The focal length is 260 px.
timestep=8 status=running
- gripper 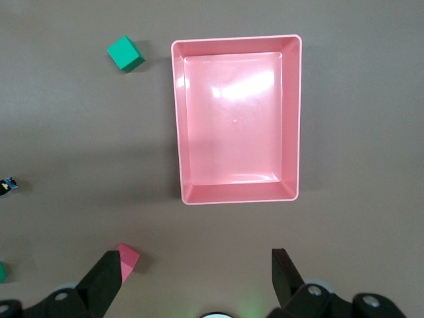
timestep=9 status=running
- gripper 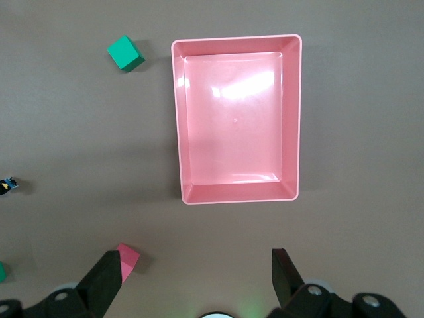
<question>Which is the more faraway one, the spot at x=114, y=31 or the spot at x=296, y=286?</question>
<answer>the spot at x=114, y=31</answer>
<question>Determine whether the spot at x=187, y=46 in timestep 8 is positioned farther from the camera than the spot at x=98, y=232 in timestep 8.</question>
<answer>no</answer>
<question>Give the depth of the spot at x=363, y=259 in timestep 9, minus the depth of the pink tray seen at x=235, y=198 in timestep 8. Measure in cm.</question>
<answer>12.1 cm</answer>
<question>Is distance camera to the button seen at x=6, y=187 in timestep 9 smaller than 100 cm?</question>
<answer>yes</answer>
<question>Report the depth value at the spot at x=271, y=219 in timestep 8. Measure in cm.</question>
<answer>about 64.3 cm</answer>
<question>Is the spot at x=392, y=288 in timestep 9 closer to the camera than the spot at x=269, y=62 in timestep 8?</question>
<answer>no</answer>
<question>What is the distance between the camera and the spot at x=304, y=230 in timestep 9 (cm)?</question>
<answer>about 64.8 cm</answer>
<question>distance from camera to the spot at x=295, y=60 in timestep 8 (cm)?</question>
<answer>about 49.4 cm</answer>
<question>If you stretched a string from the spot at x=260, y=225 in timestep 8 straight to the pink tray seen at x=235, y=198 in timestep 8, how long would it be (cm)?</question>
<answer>about 15.5 cm</answer>
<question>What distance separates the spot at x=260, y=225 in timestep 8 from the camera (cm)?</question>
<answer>about 64.8 cm</answer>
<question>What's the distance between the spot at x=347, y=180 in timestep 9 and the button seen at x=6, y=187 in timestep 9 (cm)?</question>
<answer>about 82.0 cm</answer>
